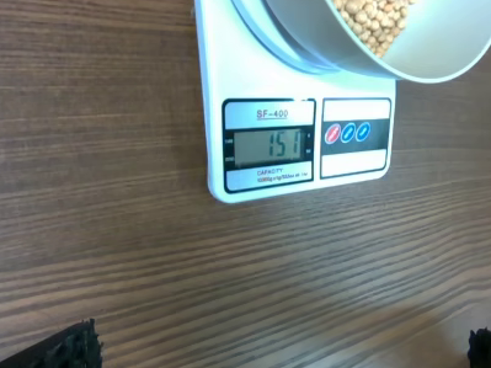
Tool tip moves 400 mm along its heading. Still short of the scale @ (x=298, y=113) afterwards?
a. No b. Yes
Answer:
a
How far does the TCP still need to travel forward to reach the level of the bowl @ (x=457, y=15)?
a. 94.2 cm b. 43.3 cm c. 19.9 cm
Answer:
c
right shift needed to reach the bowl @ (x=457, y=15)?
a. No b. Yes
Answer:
b
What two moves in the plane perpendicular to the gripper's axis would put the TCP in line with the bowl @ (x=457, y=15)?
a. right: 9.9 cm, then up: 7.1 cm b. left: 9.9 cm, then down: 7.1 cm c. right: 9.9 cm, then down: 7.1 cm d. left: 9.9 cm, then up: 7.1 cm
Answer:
a
